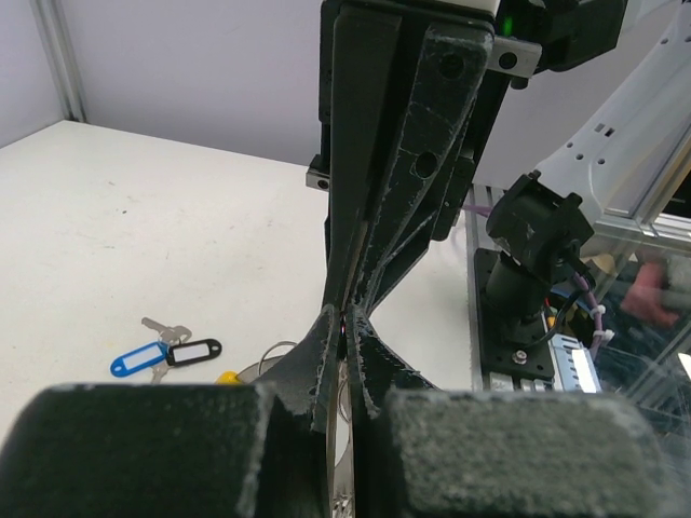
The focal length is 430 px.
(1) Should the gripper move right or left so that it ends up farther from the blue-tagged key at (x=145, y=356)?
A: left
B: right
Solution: B
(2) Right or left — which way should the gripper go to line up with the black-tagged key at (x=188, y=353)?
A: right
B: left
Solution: B
